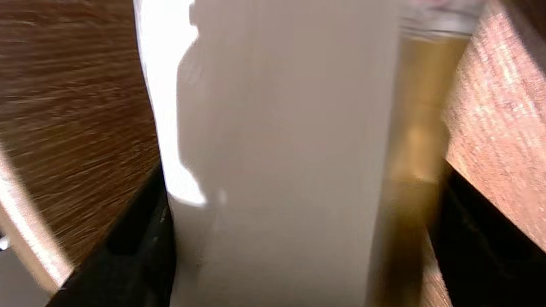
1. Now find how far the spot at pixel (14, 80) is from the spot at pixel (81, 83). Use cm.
2.4
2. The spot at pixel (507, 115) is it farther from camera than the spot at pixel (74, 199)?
yes
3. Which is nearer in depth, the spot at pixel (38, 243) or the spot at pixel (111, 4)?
spot at pixel (38, 243)
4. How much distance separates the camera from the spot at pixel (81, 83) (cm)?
12.5
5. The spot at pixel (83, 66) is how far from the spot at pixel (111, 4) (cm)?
3.1
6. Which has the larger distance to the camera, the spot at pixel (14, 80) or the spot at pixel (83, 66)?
spot at pixel (83, 66)
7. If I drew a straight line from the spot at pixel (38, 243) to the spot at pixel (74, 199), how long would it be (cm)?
1.8
